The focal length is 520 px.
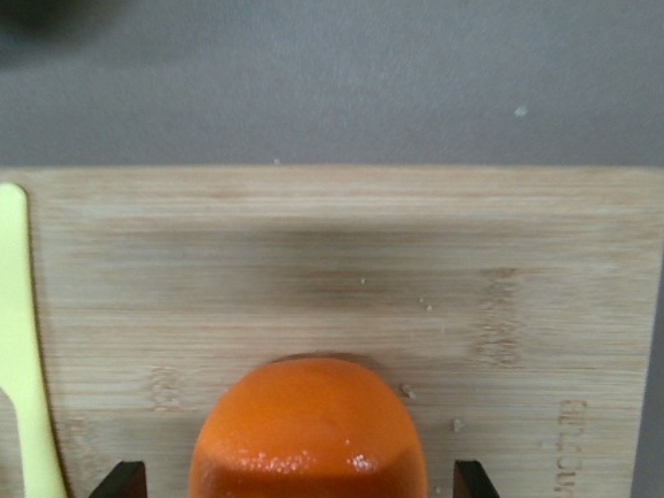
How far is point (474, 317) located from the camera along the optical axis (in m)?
0.184

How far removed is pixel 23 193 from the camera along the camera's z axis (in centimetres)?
18.1

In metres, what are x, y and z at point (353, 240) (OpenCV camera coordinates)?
(0.007, -0.003, 0.182)

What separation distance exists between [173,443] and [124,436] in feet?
0.063

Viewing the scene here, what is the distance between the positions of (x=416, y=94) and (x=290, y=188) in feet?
0.183

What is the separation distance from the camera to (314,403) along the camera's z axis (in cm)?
15.3

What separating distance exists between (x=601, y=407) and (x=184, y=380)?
0.509 feet

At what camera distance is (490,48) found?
18.3 cm

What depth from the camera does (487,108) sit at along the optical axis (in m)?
0.186

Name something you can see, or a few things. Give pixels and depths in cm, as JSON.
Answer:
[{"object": "yellow knife", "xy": [16, 351], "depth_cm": 18.9}, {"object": "orange", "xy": [307, 470], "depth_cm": 14.1}]

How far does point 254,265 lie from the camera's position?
184 mm

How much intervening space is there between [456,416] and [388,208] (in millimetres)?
82

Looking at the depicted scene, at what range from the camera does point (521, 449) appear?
19.2 centimetres

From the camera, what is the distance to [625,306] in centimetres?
18.2

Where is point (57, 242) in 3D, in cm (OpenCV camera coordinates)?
(-9.8, -0.2, 18.5)
